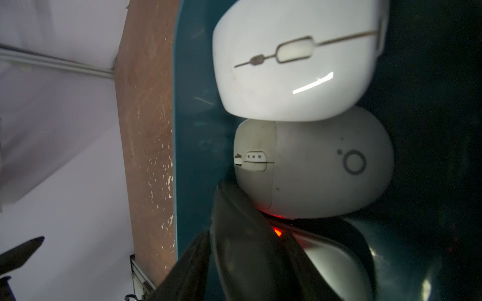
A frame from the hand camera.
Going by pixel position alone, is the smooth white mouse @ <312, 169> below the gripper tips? no
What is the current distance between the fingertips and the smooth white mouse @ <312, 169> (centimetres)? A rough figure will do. approximately 5 centimetres
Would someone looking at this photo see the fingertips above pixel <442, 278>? yes
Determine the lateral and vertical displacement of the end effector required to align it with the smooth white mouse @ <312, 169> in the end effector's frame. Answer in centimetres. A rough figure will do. 3 centimetres right, 4 centimetres up
